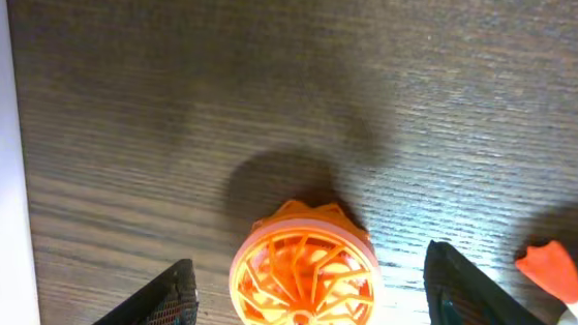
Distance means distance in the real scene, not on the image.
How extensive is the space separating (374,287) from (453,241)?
0.04m

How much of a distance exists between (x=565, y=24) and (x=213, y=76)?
4.50 inches

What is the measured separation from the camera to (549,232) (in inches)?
4.76

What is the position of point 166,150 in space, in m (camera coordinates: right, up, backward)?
(-0.047, 0.005, -0.128)

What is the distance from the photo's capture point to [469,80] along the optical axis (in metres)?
0.11

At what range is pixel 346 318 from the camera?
11.0 cm

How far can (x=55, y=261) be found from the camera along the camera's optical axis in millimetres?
150

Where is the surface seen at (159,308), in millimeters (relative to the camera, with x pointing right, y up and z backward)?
(-29, -32, -75)

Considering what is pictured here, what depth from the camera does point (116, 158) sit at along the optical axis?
13.2 centimetres

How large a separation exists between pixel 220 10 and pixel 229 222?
78 mm

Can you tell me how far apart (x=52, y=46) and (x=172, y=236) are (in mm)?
84

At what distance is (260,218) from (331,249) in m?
0.04

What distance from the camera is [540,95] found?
108mm

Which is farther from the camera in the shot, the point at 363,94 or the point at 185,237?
the point at 185,237

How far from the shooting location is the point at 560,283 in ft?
0.39

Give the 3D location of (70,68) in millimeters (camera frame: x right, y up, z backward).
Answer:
(-81, 35, -123)

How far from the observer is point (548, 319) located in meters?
0.13

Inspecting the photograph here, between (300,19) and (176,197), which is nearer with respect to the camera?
(300,19)

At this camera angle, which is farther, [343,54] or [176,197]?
[176,197]

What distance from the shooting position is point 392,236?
0.13 m

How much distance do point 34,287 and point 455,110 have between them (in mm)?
194
